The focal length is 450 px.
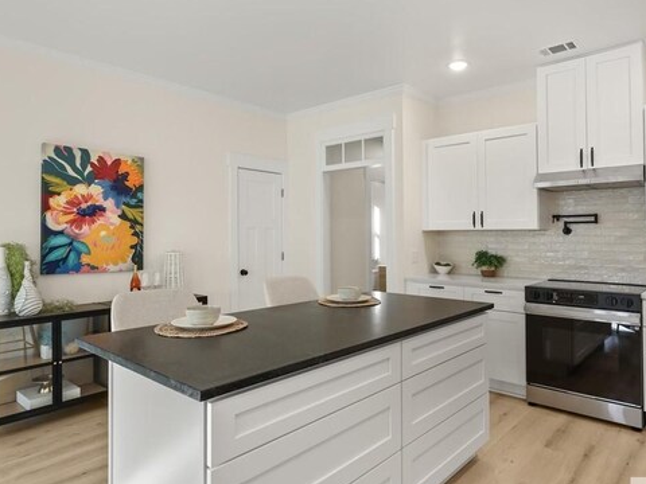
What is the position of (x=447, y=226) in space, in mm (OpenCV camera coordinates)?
(1226, -150, 4334)

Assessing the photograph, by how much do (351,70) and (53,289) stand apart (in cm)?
300

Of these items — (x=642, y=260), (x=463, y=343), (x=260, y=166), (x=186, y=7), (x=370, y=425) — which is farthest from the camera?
(x=260, y=166)

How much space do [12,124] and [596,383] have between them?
4.59 m

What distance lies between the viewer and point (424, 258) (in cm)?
455

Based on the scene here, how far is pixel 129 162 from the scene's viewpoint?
153 inches

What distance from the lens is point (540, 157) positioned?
365 centimetres

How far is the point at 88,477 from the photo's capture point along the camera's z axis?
97.3 inches

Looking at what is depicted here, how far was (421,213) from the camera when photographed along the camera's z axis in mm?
4496

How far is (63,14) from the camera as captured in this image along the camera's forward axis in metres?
2.95

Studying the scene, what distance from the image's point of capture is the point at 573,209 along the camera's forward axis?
3.83 m

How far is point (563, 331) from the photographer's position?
3.20m

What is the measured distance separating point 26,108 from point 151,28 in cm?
115

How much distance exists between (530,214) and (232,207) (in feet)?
9.50

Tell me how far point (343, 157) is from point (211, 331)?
334cm

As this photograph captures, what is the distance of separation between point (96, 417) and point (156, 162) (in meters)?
2.18

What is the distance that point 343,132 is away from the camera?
477 cm

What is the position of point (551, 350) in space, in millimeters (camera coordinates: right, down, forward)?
(1715, 814, 3276)

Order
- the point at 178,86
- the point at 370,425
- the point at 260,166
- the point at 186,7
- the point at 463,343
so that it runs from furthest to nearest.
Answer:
the point at 260,166, the point at 178,86, the point at 186,7, the point at 463,343, the point at 370,425

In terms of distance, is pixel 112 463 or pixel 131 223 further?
pixel 131 223

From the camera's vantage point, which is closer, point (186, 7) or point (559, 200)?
point (186, 7)

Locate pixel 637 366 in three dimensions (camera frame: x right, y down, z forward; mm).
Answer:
(2121, 840, 2922)
